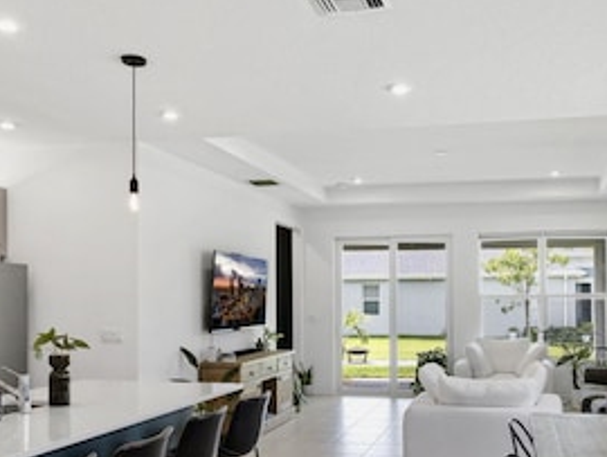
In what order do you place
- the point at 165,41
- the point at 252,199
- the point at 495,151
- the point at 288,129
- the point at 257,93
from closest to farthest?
the point at 165,41
the point at 257,93
the point at 288,129
the point at 495,151
the point at 252,199

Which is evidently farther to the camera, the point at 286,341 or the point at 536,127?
the point at 286,341

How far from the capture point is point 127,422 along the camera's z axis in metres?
3.00

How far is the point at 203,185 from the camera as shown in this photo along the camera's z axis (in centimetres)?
730

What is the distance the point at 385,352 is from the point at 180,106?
5.99 metres

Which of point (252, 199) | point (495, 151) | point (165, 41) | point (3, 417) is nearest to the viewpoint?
point (3, 417)

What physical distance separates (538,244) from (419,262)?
5.77 feet

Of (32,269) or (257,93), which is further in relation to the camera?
(32,269)

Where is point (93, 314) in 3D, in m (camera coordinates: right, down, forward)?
(-1.77, 0.77, 6.03)

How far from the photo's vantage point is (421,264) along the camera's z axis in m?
9.86

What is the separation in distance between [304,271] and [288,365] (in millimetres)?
2247

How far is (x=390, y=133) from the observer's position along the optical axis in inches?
250

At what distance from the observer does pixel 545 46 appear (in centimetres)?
354

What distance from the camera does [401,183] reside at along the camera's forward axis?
898cm

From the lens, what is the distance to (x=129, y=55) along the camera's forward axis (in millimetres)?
3950

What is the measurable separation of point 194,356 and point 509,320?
4791 millimetres

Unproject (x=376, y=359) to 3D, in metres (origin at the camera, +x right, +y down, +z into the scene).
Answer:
(1.13, 2.00, 9.93)

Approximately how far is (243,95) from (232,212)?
3533 millimetres

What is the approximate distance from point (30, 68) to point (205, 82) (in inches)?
38.1

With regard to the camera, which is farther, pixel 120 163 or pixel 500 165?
pixel 500 165

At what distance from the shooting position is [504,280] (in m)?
9.40

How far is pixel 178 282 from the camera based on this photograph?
6711mm

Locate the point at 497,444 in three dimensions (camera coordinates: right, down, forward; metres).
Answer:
(1.48, 1.64, 4.79)
